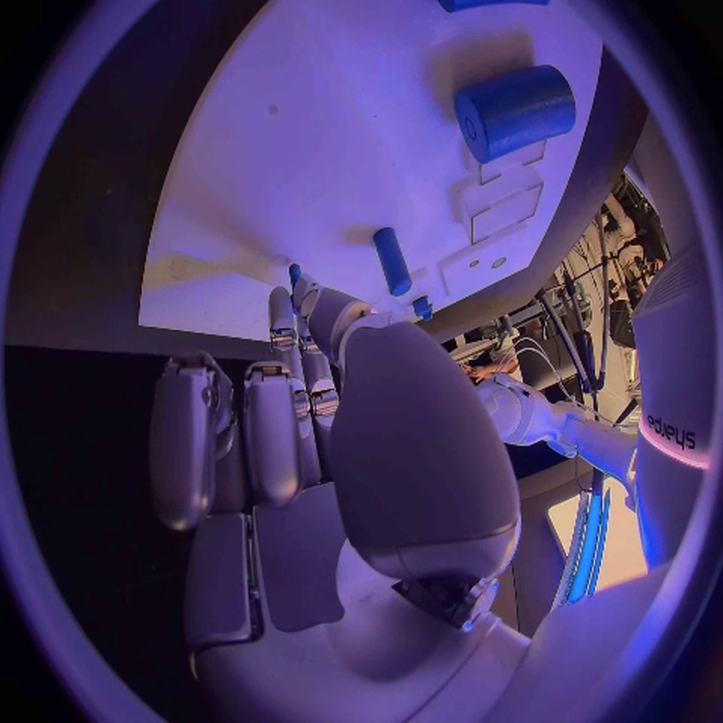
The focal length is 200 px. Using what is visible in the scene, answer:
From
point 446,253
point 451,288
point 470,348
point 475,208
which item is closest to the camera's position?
point 475,208

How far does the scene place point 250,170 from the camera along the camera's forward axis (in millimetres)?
76

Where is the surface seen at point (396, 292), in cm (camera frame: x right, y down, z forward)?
(2.7, -3.5, 12.8)

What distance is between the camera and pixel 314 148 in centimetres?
7.7

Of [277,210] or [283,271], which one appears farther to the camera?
[283,271]

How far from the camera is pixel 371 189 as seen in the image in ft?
0.356

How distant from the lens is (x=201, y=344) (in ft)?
0.671

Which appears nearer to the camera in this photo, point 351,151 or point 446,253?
point 351,151

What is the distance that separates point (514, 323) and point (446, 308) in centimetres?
117.2

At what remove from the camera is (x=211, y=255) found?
0.366 ft

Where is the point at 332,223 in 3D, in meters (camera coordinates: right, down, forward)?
(-0.016, -0.074, 0.125)

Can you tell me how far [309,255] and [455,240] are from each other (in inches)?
5.60

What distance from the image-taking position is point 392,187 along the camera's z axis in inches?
4.34

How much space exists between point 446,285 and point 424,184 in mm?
160

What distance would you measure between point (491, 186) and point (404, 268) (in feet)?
0.269

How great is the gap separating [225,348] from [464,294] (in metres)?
0.376

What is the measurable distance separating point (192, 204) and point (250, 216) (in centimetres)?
3.5

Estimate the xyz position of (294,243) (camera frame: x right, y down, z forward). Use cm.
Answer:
(-4.3, -6.6, 13.0)

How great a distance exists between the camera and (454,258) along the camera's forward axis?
0.198 meters

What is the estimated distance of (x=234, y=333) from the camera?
218 mm

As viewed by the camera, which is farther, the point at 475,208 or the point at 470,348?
the point at 470,348

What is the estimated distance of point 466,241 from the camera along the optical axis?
0.182 m

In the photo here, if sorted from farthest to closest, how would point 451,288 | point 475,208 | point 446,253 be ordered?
point 451,288, point 446,253, point 475,208
